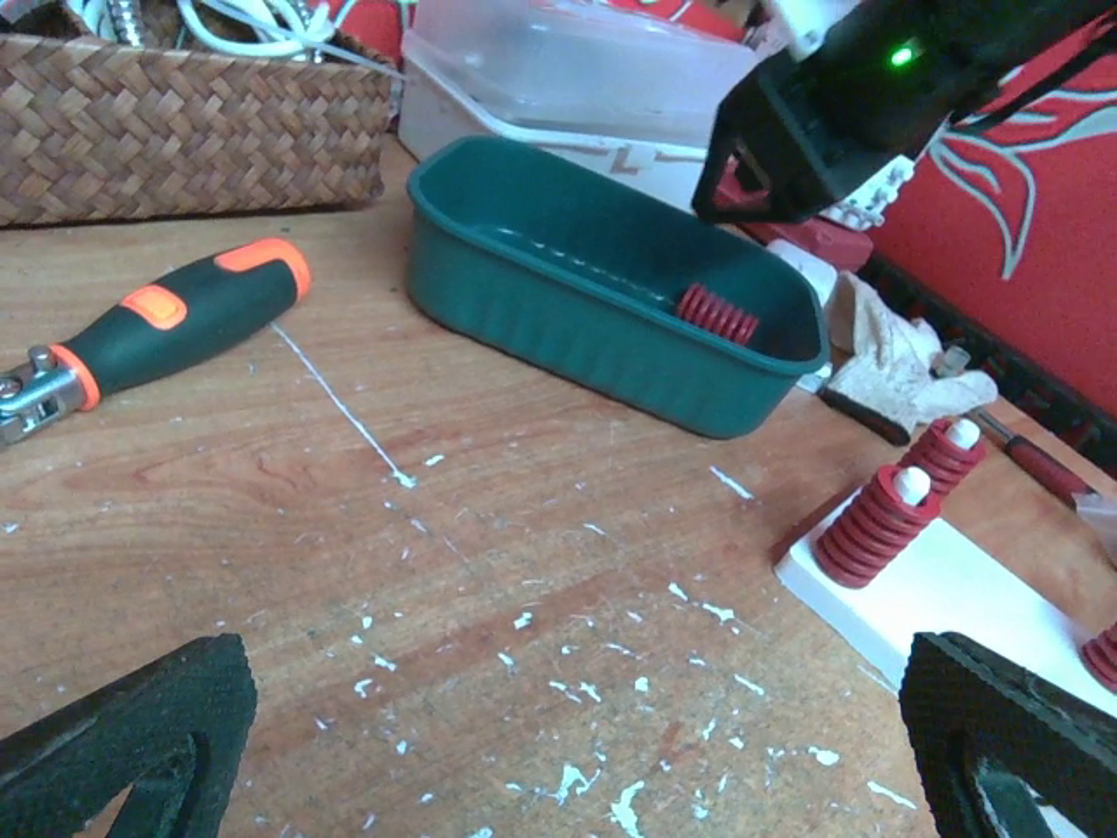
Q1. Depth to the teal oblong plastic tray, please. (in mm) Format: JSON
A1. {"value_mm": 330}

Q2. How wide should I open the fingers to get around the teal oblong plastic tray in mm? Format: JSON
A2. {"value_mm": 211}

